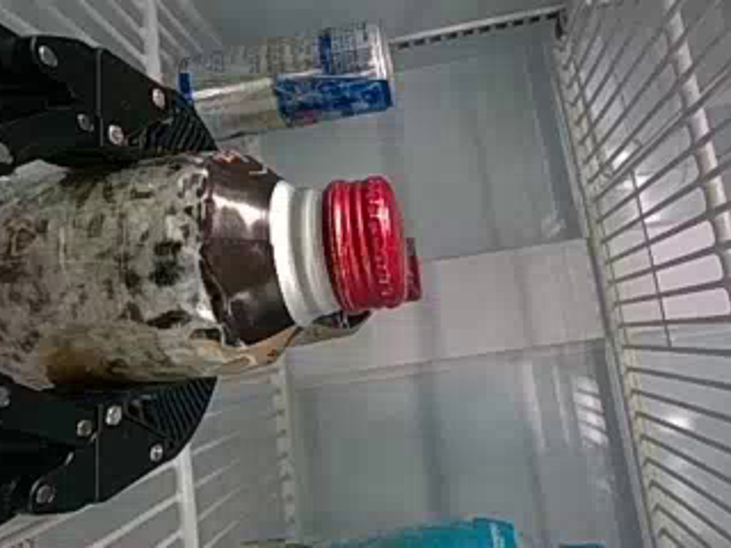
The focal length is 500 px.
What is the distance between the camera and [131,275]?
0.409ft

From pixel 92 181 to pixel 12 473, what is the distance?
0.077 meters

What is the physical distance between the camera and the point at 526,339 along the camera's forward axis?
15.63 inches

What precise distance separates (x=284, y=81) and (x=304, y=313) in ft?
0.663

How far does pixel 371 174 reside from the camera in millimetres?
455

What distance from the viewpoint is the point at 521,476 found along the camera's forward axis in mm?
405

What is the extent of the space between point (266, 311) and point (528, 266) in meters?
0.323

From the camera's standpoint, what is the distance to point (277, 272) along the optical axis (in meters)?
0.126

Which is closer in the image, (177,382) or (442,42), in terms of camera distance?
(177,382)

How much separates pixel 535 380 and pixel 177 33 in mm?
377

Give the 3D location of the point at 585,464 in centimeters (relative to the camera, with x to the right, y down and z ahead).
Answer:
(18.0, 15.6, 39.7)

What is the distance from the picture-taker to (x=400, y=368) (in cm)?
42.5

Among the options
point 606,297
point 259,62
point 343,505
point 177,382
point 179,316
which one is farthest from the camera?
point 343,505

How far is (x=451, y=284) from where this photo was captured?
16.30 inches

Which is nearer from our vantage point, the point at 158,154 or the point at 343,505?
the point at 158,154

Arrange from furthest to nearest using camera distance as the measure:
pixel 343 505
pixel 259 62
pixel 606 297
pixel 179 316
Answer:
pixel 343 505, pixel 606 297, pixel 259 62, pixel 179 316

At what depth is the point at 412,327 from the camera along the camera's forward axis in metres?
0.415

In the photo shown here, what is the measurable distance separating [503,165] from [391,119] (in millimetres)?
111

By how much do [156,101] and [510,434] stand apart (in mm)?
371

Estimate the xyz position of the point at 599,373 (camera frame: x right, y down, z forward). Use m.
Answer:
(0.194, 0.083, 0.403)

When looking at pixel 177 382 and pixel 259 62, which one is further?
pixel 259 62

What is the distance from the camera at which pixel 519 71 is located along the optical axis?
17.38 inches

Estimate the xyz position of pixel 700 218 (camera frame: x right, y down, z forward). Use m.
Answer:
(0.167, -0.028, 0.239)
